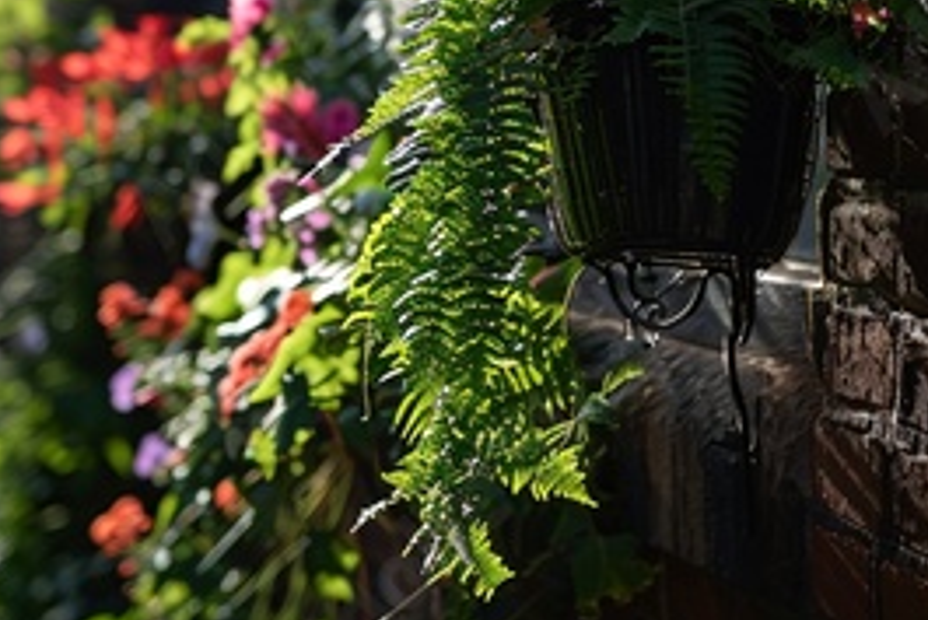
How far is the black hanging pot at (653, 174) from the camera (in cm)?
237.9
